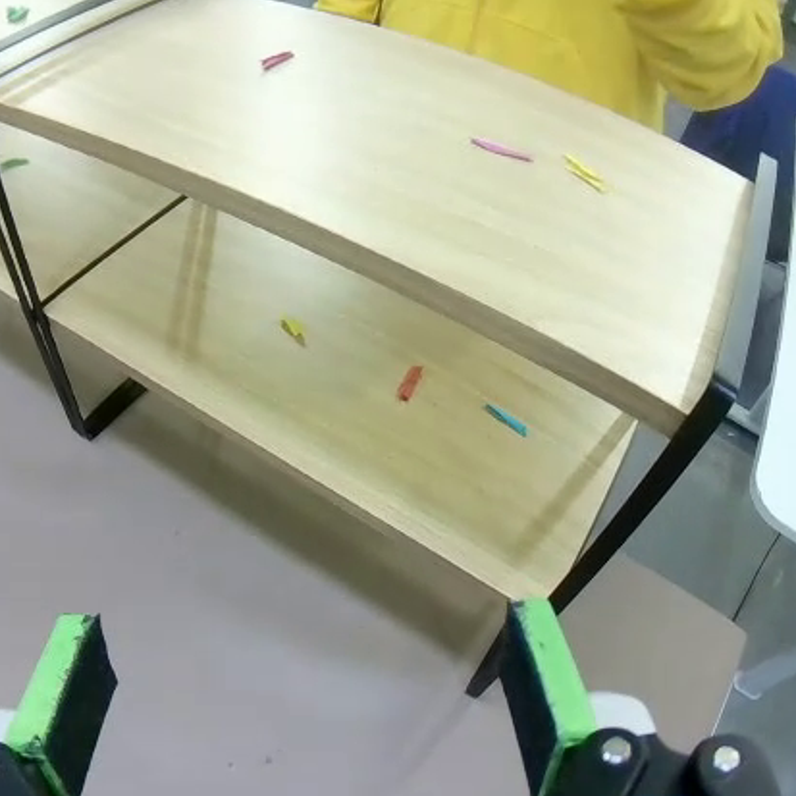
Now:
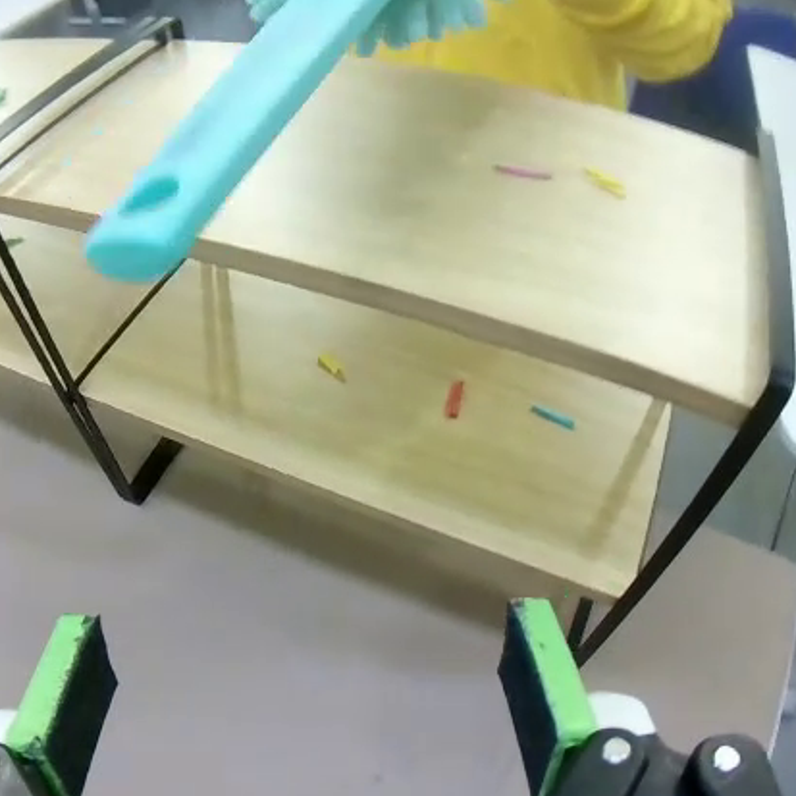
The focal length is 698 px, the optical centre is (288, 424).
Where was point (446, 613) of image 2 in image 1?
[370, 603]
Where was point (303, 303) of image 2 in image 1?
[282, 265]
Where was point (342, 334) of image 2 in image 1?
[312, 299]
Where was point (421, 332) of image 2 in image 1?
[392, 313]
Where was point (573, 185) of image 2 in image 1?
[552, 174]
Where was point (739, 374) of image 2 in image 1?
[682, 380]
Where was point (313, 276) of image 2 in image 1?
[263, 214]
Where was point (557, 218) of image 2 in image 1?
[526, 201]
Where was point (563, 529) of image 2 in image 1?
[493, 531]
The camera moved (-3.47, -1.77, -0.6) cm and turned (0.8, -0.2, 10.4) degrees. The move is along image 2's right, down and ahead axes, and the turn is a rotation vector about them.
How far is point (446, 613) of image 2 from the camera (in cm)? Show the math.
In image 1: (370, 603)
Lens distortion: too large to triangulate
Depth ≈ 53.0 cm
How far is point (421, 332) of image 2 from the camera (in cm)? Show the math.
In image 1: (392, 313)
Lens distortion: small
Corrected for the turn = (392, 313) rotated by (-0.8, 0.2, -10.4) degrees = (373, 306)
Parallax in x = 373 − 421 = -48 px
Pixels from centre = 373 − 288 = 85 px
Depth = (focal length × move right − pixels from centre × move ahead) / parallax = (698 × (-3.47) − 85 × (-0.6)) / (-48) = (-2422.06 − (-51)) / (-48) = -2371.06 / (-48) = 49.4 cm
